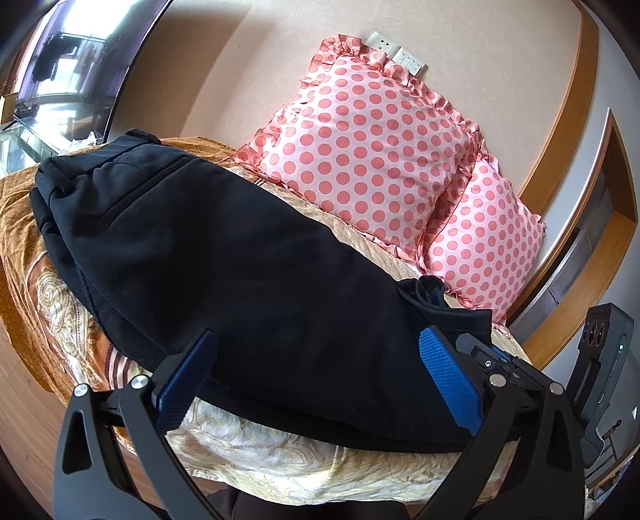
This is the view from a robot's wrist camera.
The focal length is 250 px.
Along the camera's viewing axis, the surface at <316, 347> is 16.2cm out.
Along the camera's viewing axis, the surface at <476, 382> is 6.3cm out.
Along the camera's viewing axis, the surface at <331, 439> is 11.4cm out.
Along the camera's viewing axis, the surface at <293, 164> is 49.2cm out.
